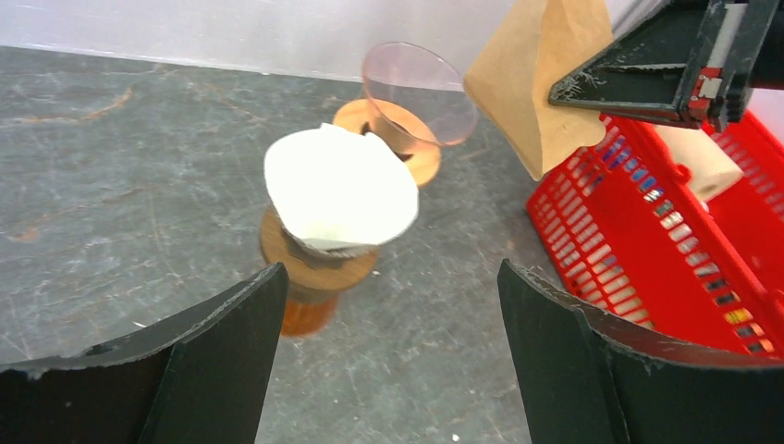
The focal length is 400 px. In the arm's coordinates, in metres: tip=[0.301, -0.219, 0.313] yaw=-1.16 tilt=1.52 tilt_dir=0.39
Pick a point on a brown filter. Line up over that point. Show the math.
Brown filter: pixel (545, 74)
Spot straight below the gripper: (281, 419)
Offset right in the picture ≈ 0.099 m
Offset up in the picture ≈ 0.159 m
Picture right, in the arm's axes = (cos(yaw), sin(yaw)) = (cos(-1.16), sin(-1.16)) = (0.399, -0.917)
Picture up, in the arm's axes = (-sin(yaw), cos(yaw)) = (0.917, 0.399)
Move = offset right · picture right + offset up · picture up = 0.099 · (0.399, -0.917) + 0.159 · (0.917, 0.399) = (0.185, -0.027) m
Target = tip + move = (0.301, -0.219) + (0.185, -0.027) = (0.486, -0.246) m
Length of the move = √(0.185² + (-0.027)²) = 0.187 m
Lined up before the move (within 0.02 m)? 0.187 ≥ 0.02, so no
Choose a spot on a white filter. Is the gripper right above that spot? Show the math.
White filter: pixel (337, 199)
Spot straight below the gripper: (281, 419)
Offset right in the picture ≈ -0.010 m (measured in the arm's xy plane; from this camera angle, the point appears right of the landing spot)
Offset up in the picture ≈ 0.095 m
Picture right, in the arm's axes = (cos(yaw), sin(yaw)) = (cos(-1.16), sin(-1.16)) = (0.399, -0.917)
Picture up, in the arm's axes = (-sin(yaw), cos(yaw)) = (0.917, 0.399)
Move = offset right · picture right + offset up · picture up = -0.010 · (0.399, -0.917) + 0.095 · (0.917, 0.399) = (0.083, 0.047) m
Target = tip + move = (0.301, -0.219) + (0.083, 0.047) = (0.384, -0.172) m
Length of the move = √(0.083² + 0.047²) = 0.095 m
Lined up (within 0.02 m)? 0.095 ≥ 0.02, so no
